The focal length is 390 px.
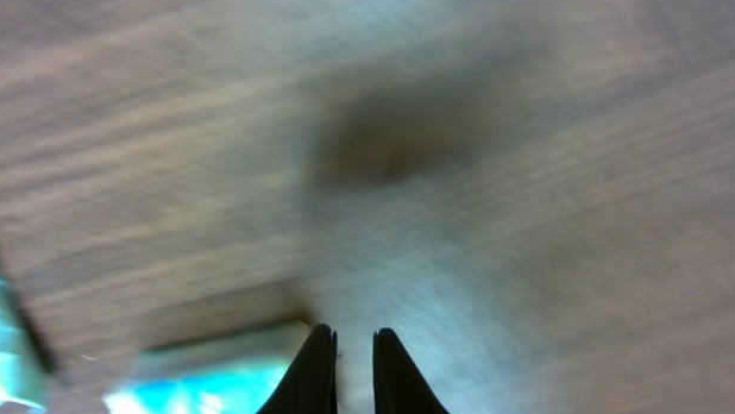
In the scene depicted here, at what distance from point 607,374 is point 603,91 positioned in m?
0.110

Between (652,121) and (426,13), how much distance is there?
8.0 centimetres

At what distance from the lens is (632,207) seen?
0.432 feet

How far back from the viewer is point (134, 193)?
5.46 inches

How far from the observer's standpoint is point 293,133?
12.9 centimetres

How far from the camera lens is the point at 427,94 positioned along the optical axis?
0.405 ft

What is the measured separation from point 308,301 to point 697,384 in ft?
0.514

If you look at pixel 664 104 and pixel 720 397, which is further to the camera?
pixel 720 397

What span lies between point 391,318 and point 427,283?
20mm

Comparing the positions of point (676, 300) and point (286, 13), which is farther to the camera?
point (676, 300)

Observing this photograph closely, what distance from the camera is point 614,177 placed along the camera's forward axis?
5.07 inches

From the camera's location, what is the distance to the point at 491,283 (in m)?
0.143

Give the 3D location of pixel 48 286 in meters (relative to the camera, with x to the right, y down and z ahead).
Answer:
(-0.129, 0.032, 0.153)

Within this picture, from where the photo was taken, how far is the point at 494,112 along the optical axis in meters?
0.124

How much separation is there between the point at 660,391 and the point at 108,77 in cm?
23.6

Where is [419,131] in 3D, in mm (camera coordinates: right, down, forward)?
(17, -25, 127)

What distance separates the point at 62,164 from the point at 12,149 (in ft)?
0.059

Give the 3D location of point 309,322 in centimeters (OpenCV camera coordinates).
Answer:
(-2.3, 4.6, 15.2)

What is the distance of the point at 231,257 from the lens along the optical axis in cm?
14.5

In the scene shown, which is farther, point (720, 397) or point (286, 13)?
point (720, 397)

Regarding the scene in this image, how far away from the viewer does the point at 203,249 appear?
144mm
